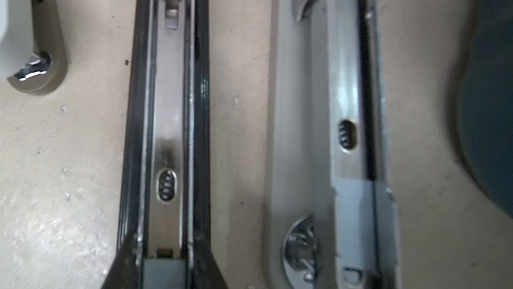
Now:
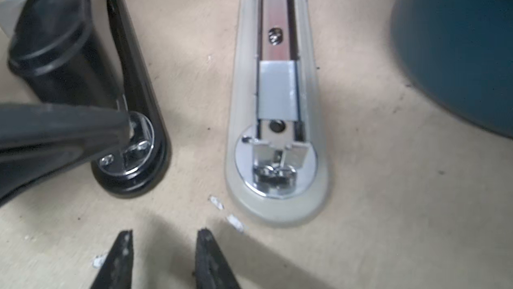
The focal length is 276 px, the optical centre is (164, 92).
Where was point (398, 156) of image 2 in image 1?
[437, 245]
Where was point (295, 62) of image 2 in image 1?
[373, 183]
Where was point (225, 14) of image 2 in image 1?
[253, 32]
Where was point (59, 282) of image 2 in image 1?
out of view
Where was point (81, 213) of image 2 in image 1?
out of view
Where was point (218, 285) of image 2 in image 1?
on the gripper
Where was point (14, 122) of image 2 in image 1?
moved
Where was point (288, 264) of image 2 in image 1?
out of view
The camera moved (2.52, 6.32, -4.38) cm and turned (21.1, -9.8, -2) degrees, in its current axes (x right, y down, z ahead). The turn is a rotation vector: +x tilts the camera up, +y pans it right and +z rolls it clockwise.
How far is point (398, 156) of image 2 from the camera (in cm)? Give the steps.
In image 1: (437, 245)
Lens distortion: small, but non-square pixels can throw off triangulation
Depth by eye: about 10.0 cm
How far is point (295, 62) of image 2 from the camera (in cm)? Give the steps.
In image 1: (373, 183)
Lens distortion: small, but non-square pixels can throw off triangulation
Depth by eye: about 9.9 cm
